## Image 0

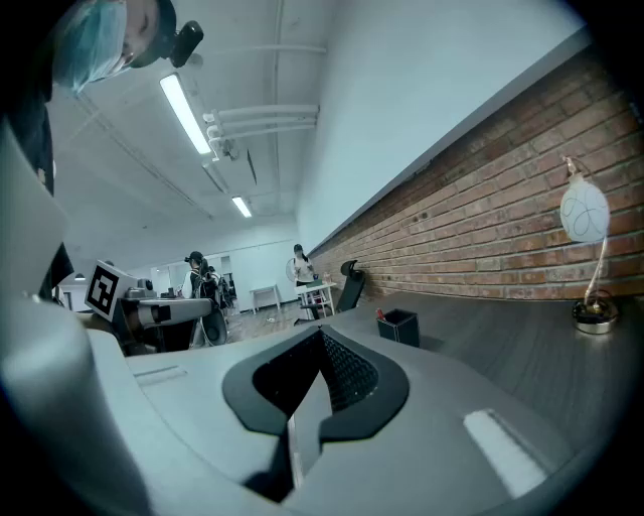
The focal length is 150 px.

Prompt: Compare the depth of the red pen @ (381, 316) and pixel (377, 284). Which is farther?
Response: Pixel (377, 284) is farther.

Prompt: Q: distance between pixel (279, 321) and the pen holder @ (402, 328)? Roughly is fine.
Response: Just about 10 ft.

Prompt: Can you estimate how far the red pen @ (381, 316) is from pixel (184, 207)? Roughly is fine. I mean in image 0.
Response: Roughly 18 ft in a straight line.

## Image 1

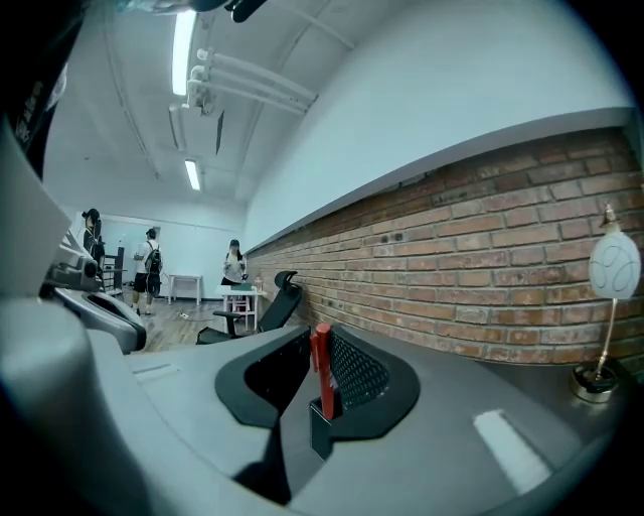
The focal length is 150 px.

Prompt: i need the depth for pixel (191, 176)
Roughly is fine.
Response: Roughly 8 ft from the viewpoint.

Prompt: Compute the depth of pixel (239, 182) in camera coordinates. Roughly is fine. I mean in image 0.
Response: Pixel (239, 182) sits about 8 ft away.

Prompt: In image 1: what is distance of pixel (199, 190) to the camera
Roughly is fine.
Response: Maybe 10 ft.

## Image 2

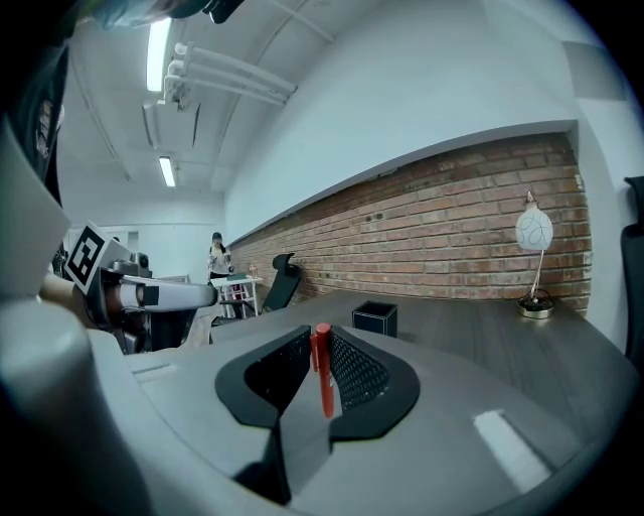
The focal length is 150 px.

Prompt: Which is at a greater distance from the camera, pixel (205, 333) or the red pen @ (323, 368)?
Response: Probably pixel (205, 333).

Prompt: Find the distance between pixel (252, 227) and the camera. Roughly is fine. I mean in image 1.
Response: I'd estimate 10 ft.

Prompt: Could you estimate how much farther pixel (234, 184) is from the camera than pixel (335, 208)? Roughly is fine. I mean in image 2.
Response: My estimate is 6 ft.

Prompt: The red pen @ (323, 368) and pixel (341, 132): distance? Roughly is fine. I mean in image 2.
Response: 4 ft

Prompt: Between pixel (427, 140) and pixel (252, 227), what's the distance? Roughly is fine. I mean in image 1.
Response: My estimate is 10 ft.

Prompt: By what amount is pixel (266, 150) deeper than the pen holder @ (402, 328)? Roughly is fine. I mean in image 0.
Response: That's about 6 ft.

